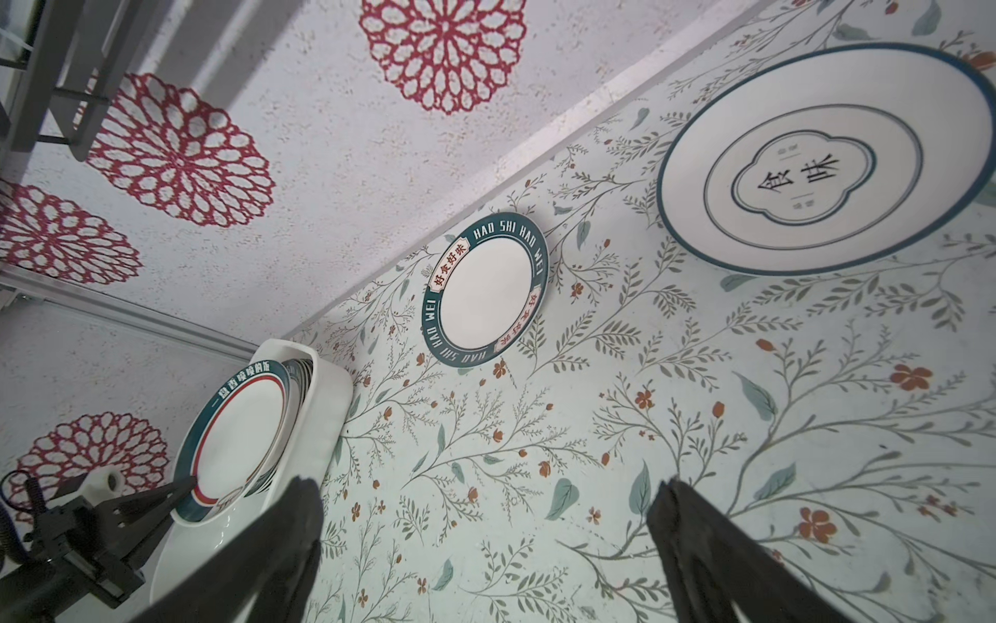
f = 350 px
The gap from the gripper tips to the round white teal-rimmed plate located at <842, 152> is around 13 in.
